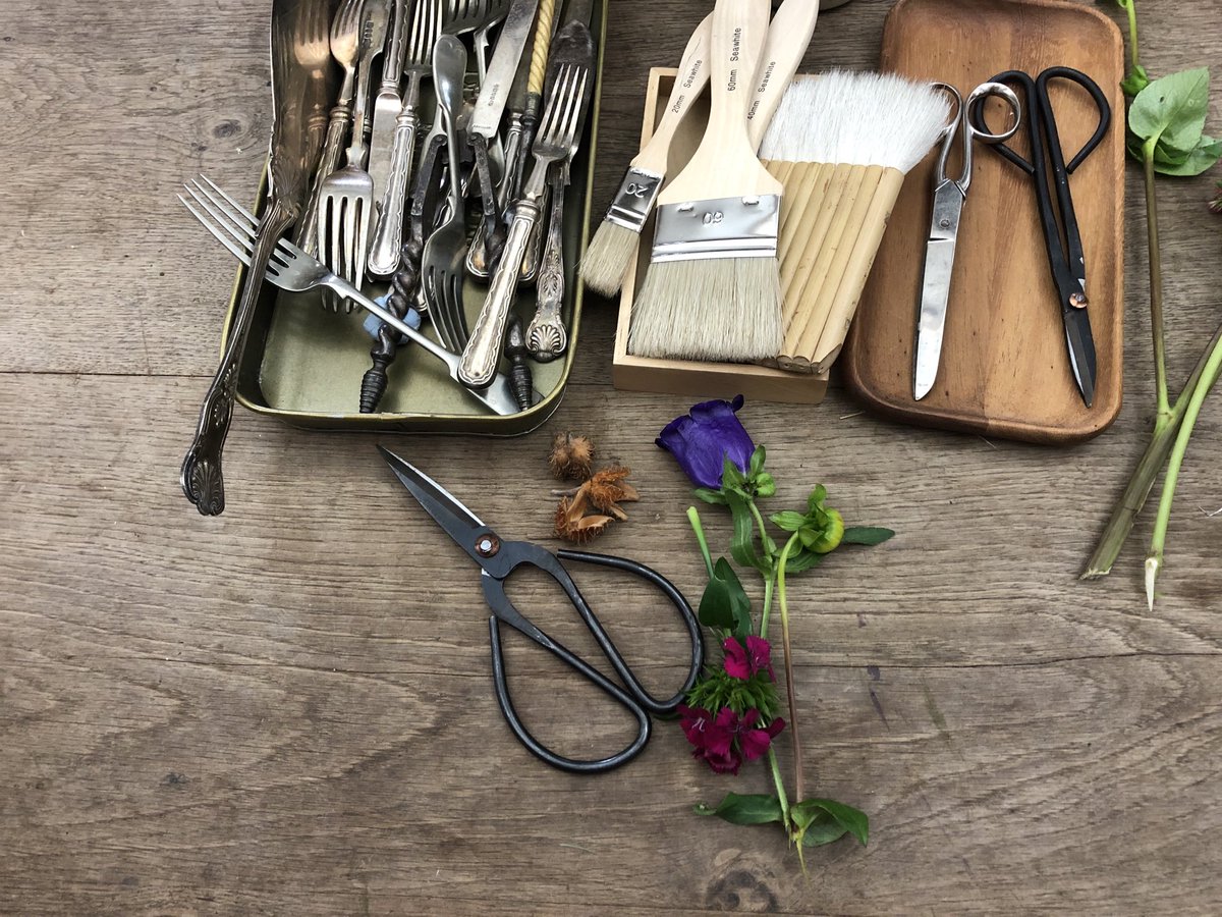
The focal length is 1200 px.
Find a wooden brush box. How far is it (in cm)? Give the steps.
Position in the image: (679, 368)
Edges: (650, 69), (716, 395)
Span in the image = √((716 - 650)² + (395 - 69)²) = 333 px
Physical span ≈ 16.7 cm
Depth = focal length · physical span / span in the image = 1200 · 16.7 / 333 = 60.2 cm
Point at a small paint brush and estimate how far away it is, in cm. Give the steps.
Position in the image: (839, 194)
Edges: (795, 369), (872, 73)
Span in the image = √((872 - 795)² + (369 - 73)²) = 306 px
Physical span ≈ 15.3 cm
Depth = focal length · physical span / span in the image = 1200 · 15.3 / 306 = 60.0 cm
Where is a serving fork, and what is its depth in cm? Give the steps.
Position in the image: (316, 276)
Edges: (178, 196), (518, 409)
Span in the image = √((518 - 178)² + (409 - 196)²) = 401 px
Physical span ≈ 20.3 cm
Depth = focal length · physical span / span in the image = 1200 · 20.3 / 401 = 60.7 cm
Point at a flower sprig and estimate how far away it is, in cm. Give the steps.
Position in the image: (745, 646)
Edges: (734, 399), (800, 855)
Span in the image = √((800 - 734)² + (855 - 399)²) = 461 px
Physical span ≈ 21.1 cm
Depth = focal length · physical span / span in the image = 1200 · 21.1 / 461 = 54.9 cm
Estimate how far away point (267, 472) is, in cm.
61.8
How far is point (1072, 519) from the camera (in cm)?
59.2
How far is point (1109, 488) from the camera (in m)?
0.598
